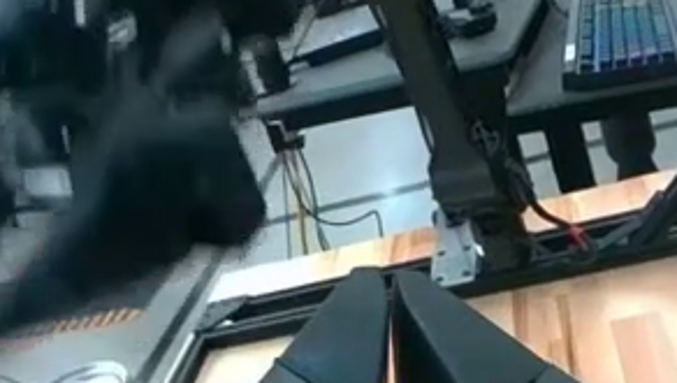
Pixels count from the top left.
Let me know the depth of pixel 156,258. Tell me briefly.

I'd estimate 11.3in.

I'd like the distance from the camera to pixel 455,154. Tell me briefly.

28.6in from the camera.

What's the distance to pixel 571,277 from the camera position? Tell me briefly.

Roughly 30.4in.

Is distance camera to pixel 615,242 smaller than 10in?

No

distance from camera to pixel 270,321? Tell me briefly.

The camera is 34.5in from pixel 270,321.

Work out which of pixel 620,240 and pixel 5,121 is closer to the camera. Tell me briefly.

Pixel 5,121, I think.

